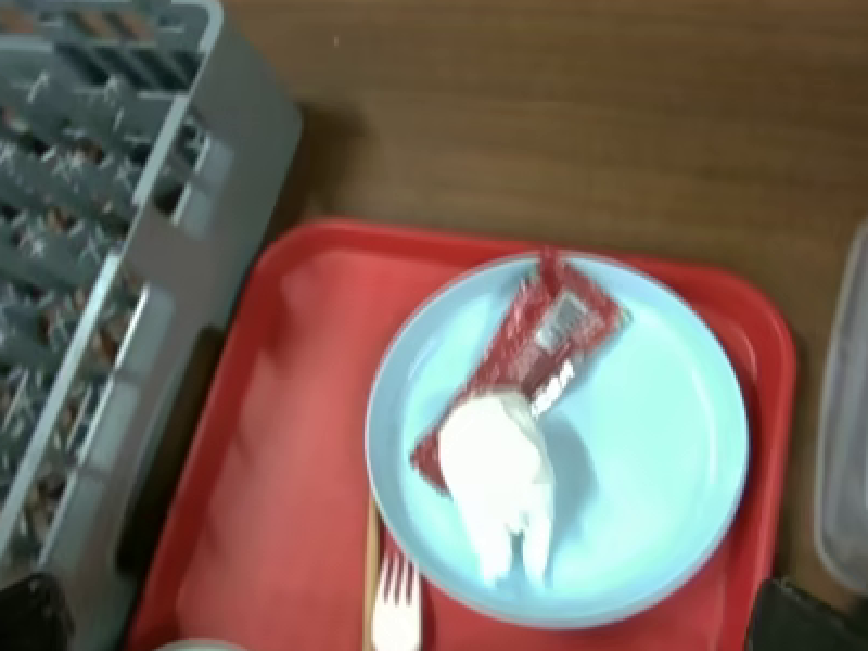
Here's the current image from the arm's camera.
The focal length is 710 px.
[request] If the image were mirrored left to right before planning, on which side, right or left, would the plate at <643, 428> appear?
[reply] left
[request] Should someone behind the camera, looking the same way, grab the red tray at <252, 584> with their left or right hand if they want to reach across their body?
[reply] right
